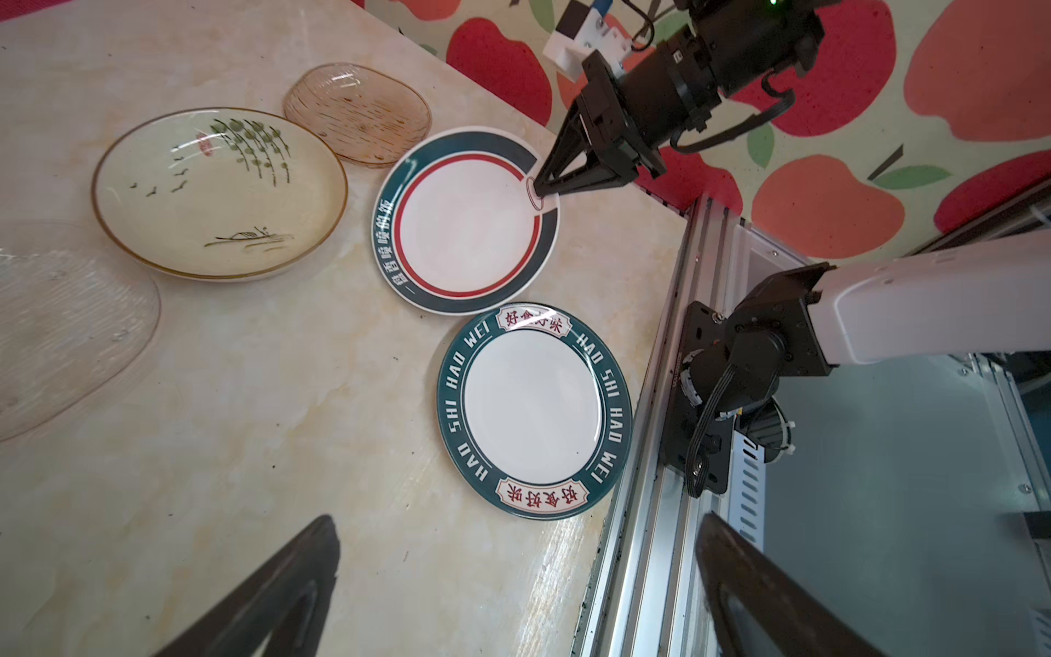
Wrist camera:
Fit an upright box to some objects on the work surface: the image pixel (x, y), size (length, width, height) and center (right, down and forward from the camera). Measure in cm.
- cream oval plate: [214, 193]; [17.3, 16.0, 2.6]; [-26.2, -11.6, 32.2] cm

